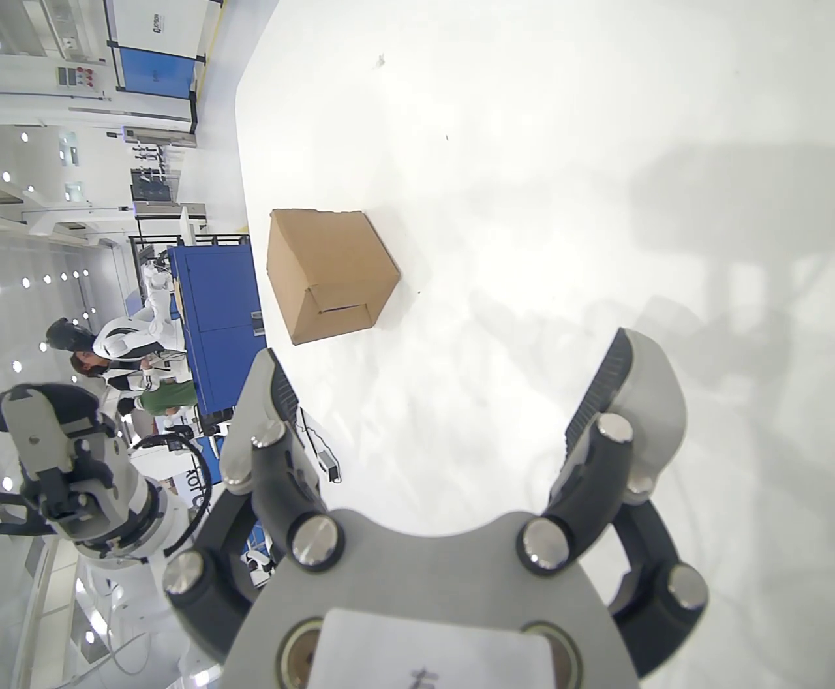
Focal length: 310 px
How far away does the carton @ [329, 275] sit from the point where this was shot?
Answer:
22.9 centimetres
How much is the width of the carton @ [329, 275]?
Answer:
10.6 centimetres
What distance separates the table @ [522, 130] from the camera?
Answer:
16.4 centimetres
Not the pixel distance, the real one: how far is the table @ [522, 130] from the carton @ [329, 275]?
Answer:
15.3 centimetres
